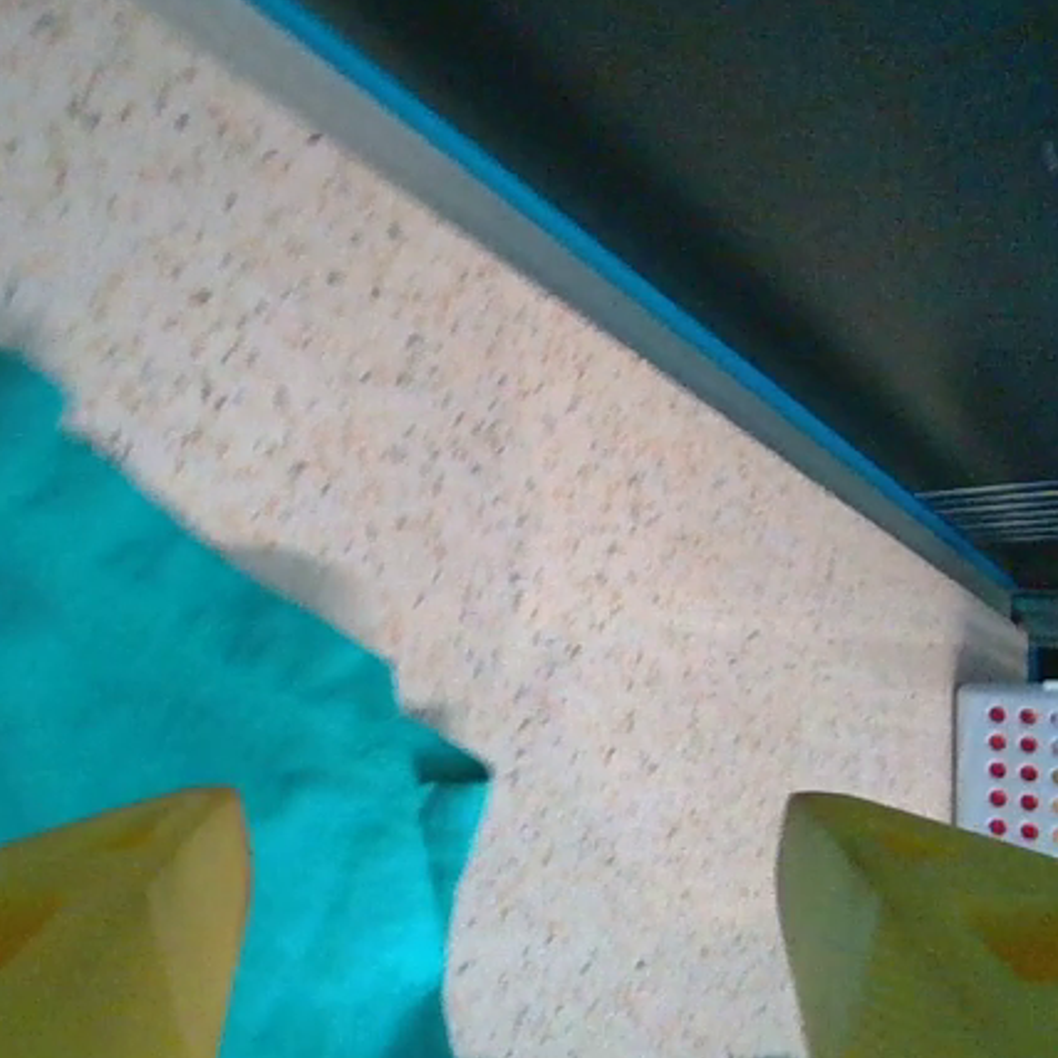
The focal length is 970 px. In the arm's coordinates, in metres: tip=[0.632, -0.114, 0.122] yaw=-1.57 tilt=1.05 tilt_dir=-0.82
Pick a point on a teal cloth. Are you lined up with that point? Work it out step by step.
Teal cloth: pixel (21, 657)
Spot straight below the gripper: (25, 763)
Gap right in the picture ≈ -0.003 m
Gap up in the picture ≈ 0.017 m
Picture right, in the arm's axes = (cos(yaw), sin(yaw)) = (cos(-1.57), sin(-1.57)) = (0.001, -1.000)
Picture up, in the arm's axes = (-sin(yaw), cos(yaw)) = (1.000, 0.001)
Move = gap right * picture right + gap up * picture up = -0.003 * (0.001, -1.000) + 0.017 * (1.000, 0.001) = (0.017, 0.003) m
Goal = tip + move = (0.632, -0.114) + (0.017, 0.003) = (0.649, -0.111) m
Distance to move = sqrt(0.017^2 + 0.003^2) = 0.017 m
Lined up (within 0.02 m)? 0.017 < 0.02, so yes
